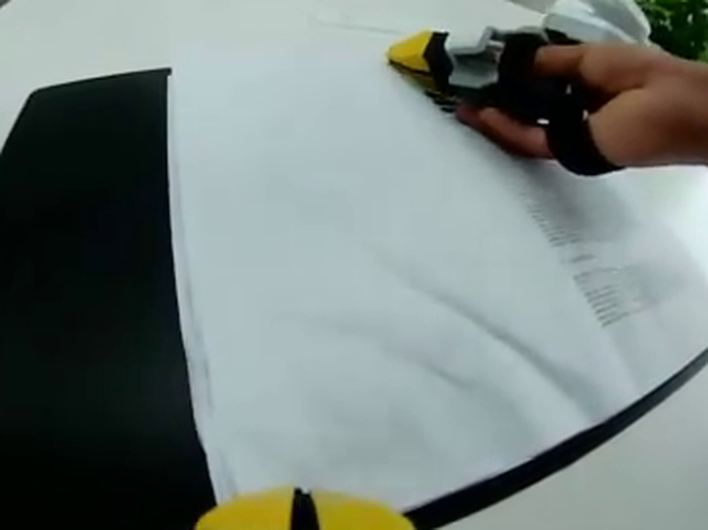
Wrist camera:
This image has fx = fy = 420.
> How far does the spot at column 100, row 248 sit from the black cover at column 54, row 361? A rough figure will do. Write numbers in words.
six centimetres
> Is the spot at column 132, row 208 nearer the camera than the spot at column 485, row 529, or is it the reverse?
the spot at column 485, row 529
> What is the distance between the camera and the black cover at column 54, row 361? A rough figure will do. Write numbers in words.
twelve centimetres
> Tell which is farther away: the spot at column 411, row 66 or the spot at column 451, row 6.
the spot at column 451, row 6
